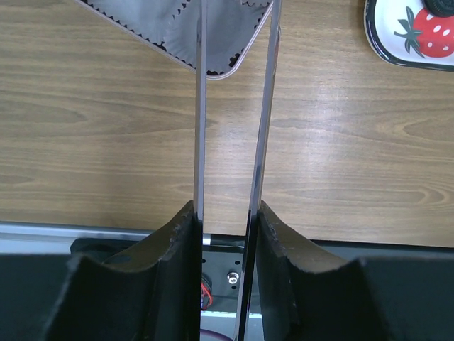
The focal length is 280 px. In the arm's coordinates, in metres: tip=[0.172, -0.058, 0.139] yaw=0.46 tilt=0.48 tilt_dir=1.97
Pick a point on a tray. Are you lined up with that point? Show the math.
Tray: pixel (407, 37)
Spot straight below the gripper: (223, 137)
Error right in the picture ≈ 0.158 m
Error up in the picture ≈ 0.088 m
Picture right, in the arm's axes = (cos(yaw), sin(yaw)) = (cos(0.46), sin(0.46)) = (0.896, 0.444)
Picture up, in the arm's axes = (-sin(yaw), cos(yaw)) = (-0.444, 0.896)
Move = error right × picture right + error up × picture up = 0.158 × (0.896, 0.444) + 0.088 × (-0.444, 0.896) = (0.102, 0.149) m
Goal = tip + move = (0.172, -0.058) + (0.102, 0.149) = (0.274, 0.091) m
Distance to move = √(0.102² + 0.149²) = 0.181 m
Lined up (within 0.02 m)? 0.181 ≥ 0.02, so no
